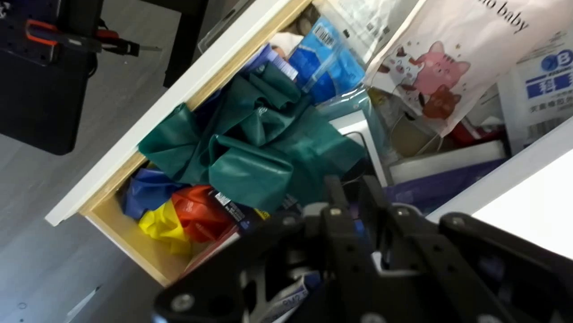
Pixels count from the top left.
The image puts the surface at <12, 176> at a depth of 158.4 cm.
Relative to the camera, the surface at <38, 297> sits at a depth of 179.0 cm.
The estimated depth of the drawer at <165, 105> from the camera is 42.0 cm.
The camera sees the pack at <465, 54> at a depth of 42.8 cm.
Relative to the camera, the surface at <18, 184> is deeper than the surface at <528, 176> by 127.1 cm.
